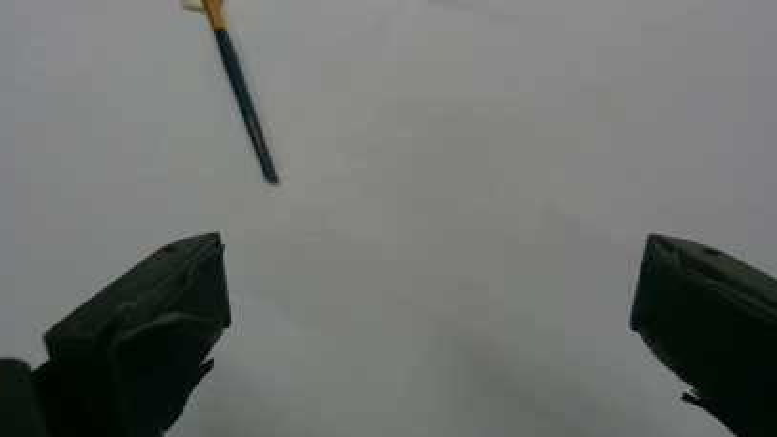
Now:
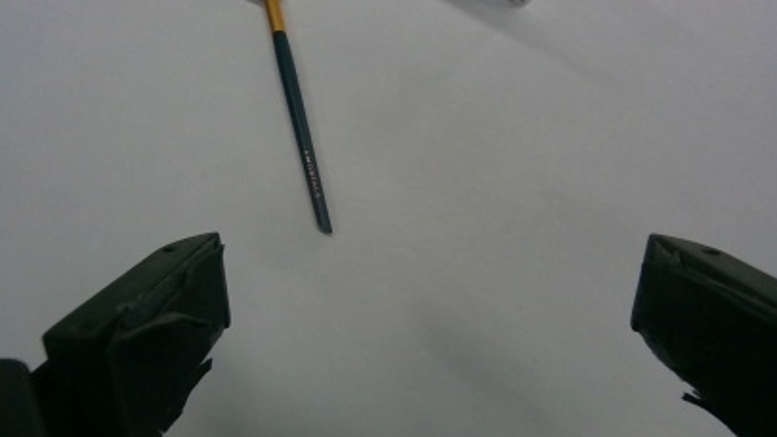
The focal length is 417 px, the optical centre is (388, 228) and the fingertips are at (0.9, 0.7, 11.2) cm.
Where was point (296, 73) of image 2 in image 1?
[238, 60]
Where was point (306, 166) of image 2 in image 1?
[250, 130]
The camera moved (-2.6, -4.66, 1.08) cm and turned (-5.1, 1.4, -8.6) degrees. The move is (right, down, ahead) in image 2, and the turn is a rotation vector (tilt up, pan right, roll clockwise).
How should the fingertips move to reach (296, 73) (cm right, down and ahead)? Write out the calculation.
Match in image 1: (238, 60)
Lens distortion: small
Without the rotation = (238, 60) rotated by (5.1, -1.4, 8.6) degrees = (251, -9)
Shift in y = -9 - 73 = -82 px
Pixels from centre = -9 - 228 = -237 px
Depth = (focal length * move down - pixels from centre * move ahead) / shift = (417 * (-4.66) - (-237) * 1.08) / (-82) = (-1943.22 - (-255.96)) / (-82) = -1687.26 / (-82) = 20.6 cm
Right of the camera = (x - centre x) * depth / focal length = (296 - 388) * 20.6 / 417 = -4.5 cm
Down from the camera = (y - centre y) * depth / focal length = (73 - 228) * 20.6 / 417 = -7.7 cm
From the fingertips = (right, down, depth) - fingertips = (-4.5, -7.7, 20.6) - (0.9, 0.7, 11.2) = (-5.4, -8.4, 9.4) cm
Between the fingers? no
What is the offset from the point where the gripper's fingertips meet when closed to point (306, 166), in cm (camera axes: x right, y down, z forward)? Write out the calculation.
Match in image 1: (250, 130)
Lens distortion: small
Without the rotation = (250, 130) rotated by (5.1, -1.4, 8.6) degrees = (254, 68)
Shift in y = 68 - 166 = -98 px
Pixels from centre = 68 - 228 = -160 px
Depth = (focal length * move down - pixels from centre * move ahead) / shift = (417 * (-4.66) - (-160) * 1.08) / (-98) = (-1943.22 - (-172.8)) / (-98) = -1770.42 / (-98) = 18.1 cm
Right of the camera = (x - centre x) * depth / focal length = (306 - 388) * 18.1 / 417 = -3.6 cm
Down from the camera = (y - centre y) * depth / focal length = (166 - 228) * 18.1 / 417 = -2.7 cm
From the fingertips = (right, down, depth) - fingertips = (-3.6, -2.7, 18.1) - (0.9, 0.7, 11.2) = (-4.5, -3.4, 6.9) cm
Between the fingers? no
